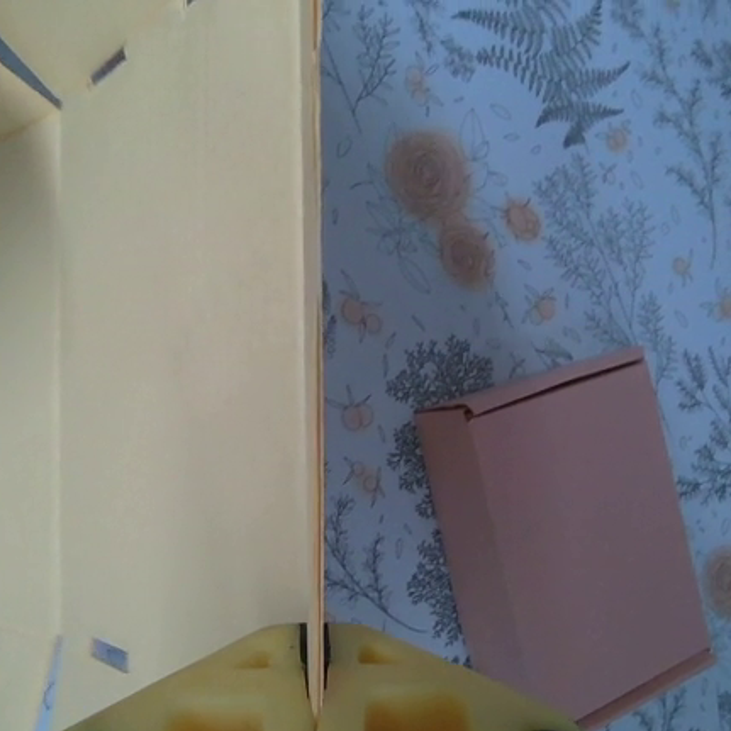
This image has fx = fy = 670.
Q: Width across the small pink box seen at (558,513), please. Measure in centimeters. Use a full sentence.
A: A gripper closing on the small pink box seen at (558,513) needs an opening of about 11.0 centimeters.
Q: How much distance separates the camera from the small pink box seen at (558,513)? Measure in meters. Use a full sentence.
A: The range from the camera to the small pink box seen at (558,513) is 0.282 meters.
